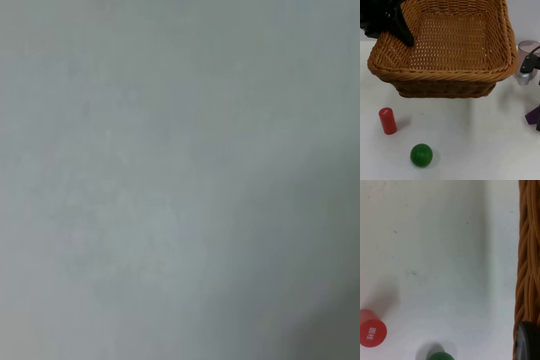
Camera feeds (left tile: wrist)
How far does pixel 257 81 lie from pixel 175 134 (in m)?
0.012

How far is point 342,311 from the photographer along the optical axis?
0.130m

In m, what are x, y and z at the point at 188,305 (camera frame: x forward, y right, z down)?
(0.134, 0.001, 0.015)

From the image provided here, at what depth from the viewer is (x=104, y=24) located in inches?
5.05

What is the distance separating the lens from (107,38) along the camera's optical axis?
0.129m

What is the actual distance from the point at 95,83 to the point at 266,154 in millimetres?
22

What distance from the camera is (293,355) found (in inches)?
5.22

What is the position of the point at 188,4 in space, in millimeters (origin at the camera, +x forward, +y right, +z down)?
(126, 1, -20)

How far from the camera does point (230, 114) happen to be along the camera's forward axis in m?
0.128

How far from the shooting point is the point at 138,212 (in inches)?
5.20

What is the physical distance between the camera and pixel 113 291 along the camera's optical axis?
0.135 meters

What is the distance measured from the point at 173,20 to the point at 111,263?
0.031 m

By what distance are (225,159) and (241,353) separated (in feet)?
0.080

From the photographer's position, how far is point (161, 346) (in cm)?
13.5

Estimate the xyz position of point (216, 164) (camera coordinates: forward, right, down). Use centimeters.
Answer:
(12.9, 0.4, -0.2)

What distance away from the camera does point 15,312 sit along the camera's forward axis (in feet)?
0.451

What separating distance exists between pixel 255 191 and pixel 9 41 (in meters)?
0.034
